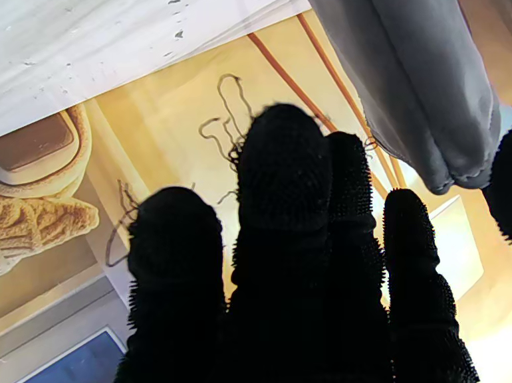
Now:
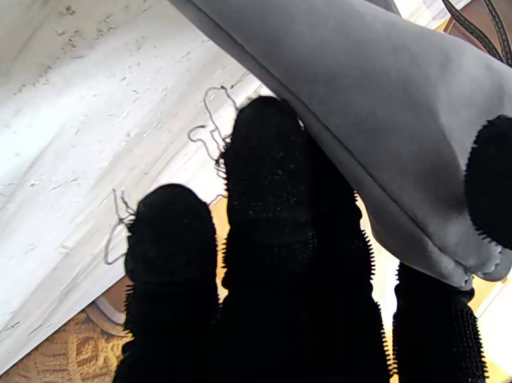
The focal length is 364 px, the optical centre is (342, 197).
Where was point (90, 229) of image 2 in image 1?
out of view
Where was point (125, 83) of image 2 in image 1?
out of view
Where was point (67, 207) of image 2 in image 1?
out of view
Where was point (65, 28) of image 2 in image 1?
out of view
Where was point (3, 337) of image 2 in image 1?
out of view
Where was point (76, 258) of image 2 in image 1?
out of view
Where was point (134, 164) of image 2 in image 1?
out of view
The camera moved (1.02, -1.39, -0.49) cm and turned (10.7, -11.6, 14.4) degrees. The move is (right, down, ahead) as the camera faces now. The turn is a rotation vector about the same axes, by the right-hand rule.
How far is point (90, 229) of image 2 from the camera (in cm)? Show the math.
Same point in image 1: out of view, so can't triangulate
Depth ≈ 30.4 cm
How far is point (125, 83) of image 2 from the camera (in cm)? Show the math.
Same point in image 1: out of view, so can't triangulate
Depth ≈ 19.3 cm
